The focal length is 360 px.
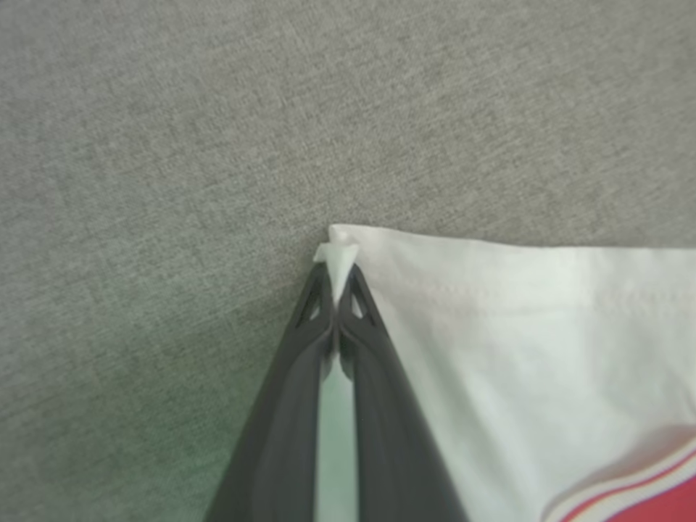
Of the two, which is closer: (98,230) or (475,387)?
(98,230)

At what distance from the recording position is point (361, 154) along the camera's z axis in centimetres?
9.1

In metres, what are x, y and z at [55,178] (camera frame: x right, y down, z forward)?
(-0.070, -0.020, 0.078)

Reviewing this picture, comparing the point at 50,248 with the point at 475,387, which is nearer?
the point at 50,248

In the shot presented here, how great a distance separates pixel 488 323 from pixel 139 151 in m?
0.103

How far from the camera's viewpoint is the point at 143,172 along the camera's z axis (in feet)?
0.268

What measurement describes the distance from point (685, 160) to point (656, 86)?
0.95 inches

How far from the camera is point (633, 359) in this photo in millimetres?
111

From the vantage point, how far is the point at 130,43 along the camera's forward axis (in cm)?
8.1

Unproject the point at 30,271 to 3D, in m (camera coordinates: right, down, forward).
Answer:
(-0.076, 0.003, 0.077)

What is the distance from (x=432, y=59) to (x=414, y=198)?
0.038m

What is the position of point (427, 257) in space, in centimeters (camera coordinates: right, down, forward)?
(2.1, -0.1, 9.7)

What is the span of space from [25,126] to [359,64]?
85mm

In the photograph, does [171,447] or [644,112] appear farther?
[644,112]

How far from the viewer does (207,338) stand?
0.085 meters

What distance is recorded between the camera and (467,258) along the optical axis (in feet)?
0.323

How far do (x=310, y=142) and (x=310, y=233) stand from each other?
23mm

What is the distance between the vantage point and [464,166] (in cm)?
9.6

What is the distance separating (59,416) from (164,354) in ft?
0.097

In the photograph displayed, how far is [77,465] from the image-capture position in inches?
3.19

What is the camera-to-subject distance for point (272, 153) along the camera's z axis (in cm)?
8.7
